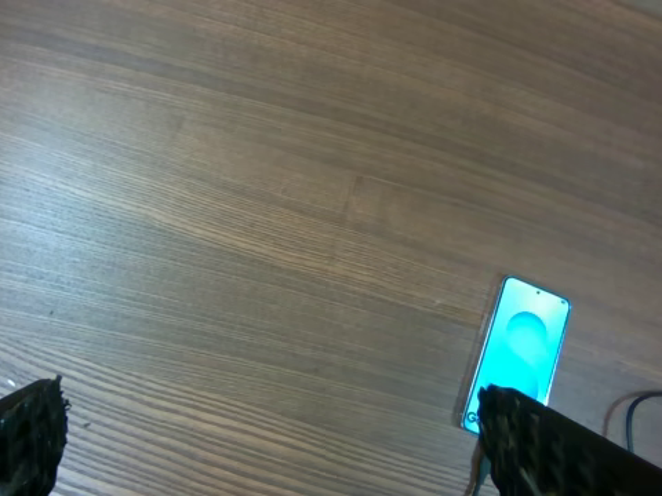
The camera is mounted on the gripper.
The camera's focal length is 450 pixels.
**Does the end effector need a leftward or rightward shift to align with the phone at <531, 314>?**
right

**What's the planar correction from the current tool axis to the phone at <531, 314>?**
right 9.1 inches and down 6.4 inches

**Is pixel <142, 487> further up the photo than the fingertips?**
no

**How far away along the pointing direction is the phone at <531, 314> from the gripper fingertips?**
10.7 inches

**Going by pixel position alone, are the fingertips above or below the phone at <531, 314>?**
below

